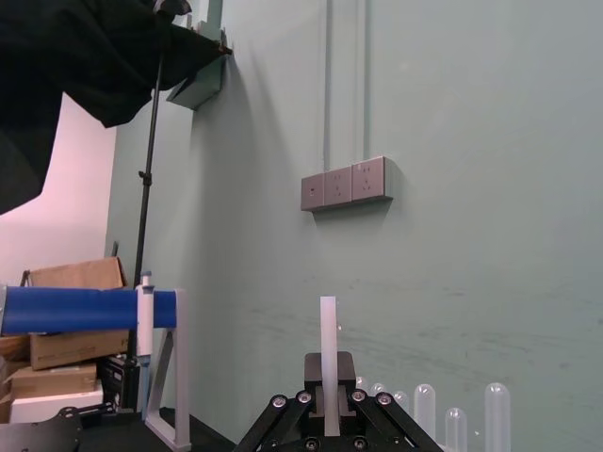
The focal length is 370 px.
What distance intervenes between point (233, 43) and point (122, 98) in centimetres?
47.8

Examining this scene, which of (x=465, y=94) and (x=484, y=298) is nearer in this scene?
(x=484, y=298)

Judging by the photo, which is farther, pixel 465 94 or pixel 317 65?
pixel 317 65

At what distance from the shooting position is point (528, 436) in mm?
575

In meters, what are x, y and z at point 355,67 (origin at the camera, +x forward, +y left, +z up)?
(0.929, -0.127, 0.414)

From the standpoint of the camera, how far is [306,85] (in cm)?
106.9

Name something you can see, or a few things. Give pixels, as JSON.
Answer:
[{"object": "rod", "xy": [328, 352]}]

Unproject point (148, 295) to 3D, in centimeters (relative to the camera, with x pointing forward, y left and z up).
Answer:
(64.4, 27.3, -11.0)

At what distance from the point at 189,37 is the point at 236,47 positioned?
193 millimetres

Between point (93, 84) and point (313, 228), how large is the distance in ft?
2.82

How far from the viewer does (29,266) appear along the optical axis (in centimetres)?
219.7

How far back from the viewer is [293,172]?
1071 mm

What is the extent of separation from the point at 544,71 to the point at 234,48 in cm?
113.9

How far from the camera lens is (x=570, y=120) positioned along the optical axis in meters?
0.58

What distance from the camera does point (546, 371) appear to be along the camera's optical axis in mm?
565

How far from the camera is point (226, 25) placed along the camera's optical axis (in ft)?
4.88

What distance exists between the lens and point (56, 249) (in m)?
2.30

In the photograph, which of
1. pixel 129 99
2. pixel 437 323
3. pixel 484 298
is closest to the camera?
pixel 484 298
